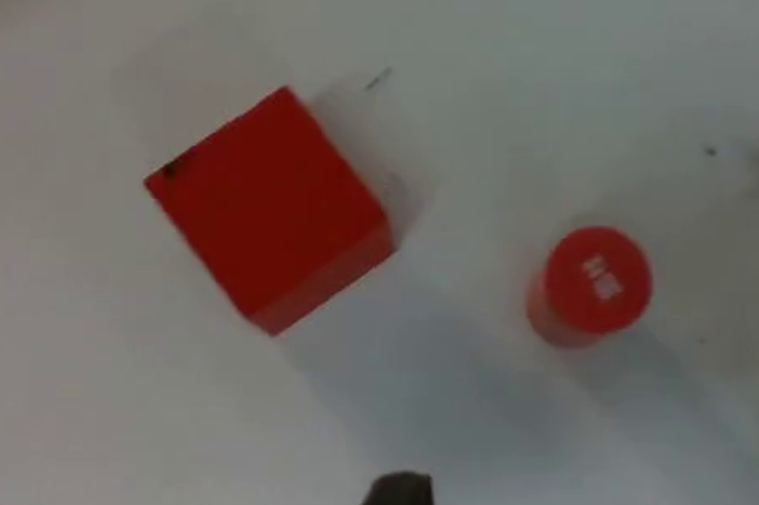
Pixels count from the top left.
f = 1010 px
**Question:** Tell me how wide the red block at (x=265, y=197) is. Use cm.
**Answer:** My estimate is 4.6 centimeters.

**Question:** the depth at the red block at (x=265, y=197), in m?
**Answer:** The red block at (x=265, y=197) sits about 0.271 meters away.

